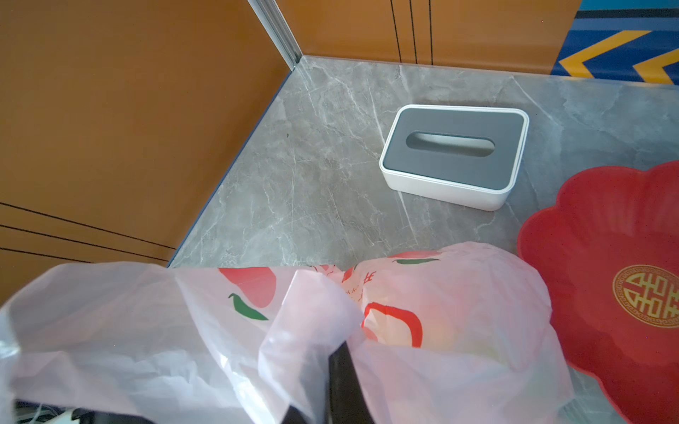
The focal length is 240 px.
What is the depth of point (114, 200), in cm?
51.8
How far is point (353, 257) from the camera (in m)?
0.41
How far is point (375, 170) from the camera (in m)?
0.46
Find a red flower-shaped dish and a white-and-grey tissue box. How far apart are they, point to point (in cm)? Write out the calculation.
Red flower-shaped dish: at (605, 275), depth ≈ 27.6 cm
White-and-grey tissue box: at (454, 154), depth ≈ 34.4 cm
Gap in the image plane ≈ 20.2 cm
Depth gap = 34.4 − 27.6 = 6.8 cm
Total distance = √(gap in the image plane² + depth gap²) = √(20.2² + 6.8²) = 21.3 cm
